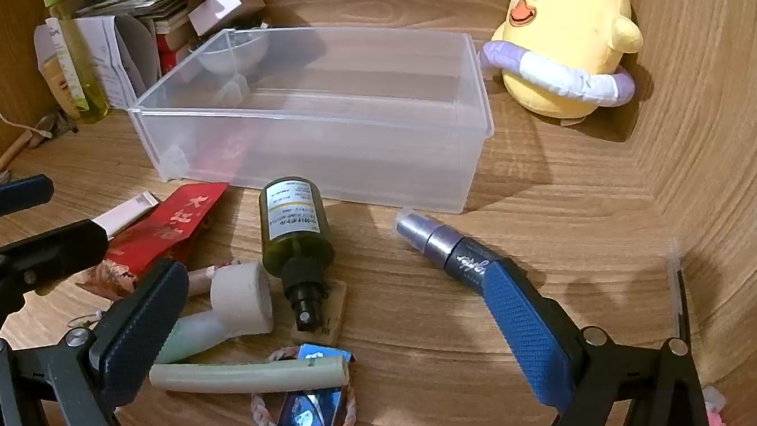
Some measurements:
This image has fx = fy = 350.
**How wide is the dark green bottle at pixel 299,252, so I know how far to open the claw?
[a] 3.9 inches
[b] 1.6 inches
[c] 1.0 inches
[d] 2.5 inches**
b

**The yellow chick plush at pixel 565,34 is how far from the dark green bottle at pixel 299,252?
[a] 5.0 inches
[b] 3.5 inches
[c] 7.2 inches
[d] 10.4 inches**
d

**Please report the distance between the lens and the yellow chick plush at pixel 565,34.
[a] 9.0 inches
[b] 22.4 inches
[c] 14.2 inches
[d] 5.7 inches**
a

